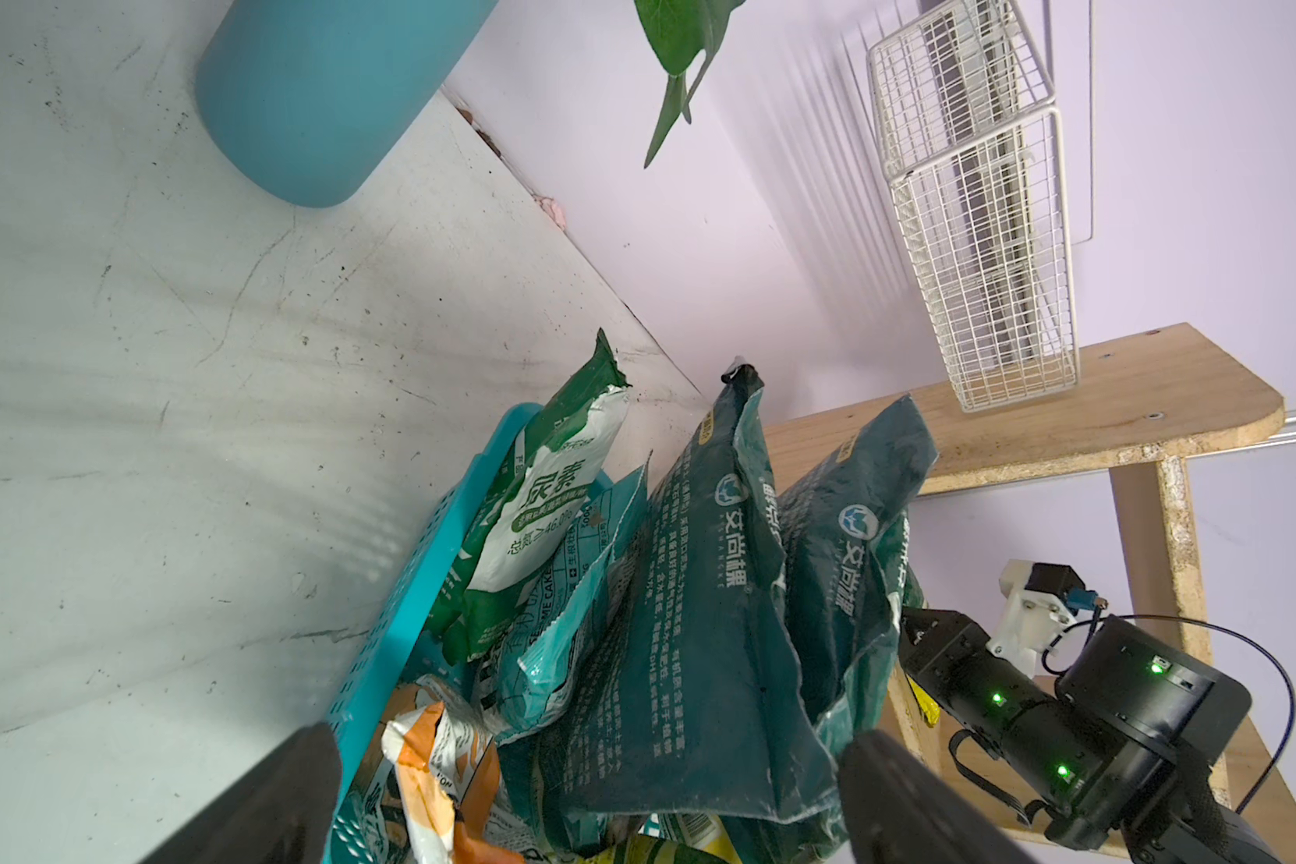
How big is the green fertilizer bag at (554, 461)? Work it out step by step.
Physical span ≈ 21.4 cm
Edges: (446, 657), (613, 355)
Apparent span = √((613 − 446)² + (657 − 355)²) = 345 px
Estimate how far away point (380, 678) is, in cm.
23.3
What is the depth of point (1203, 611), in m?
0.378
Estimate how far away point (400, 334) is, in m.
0.396
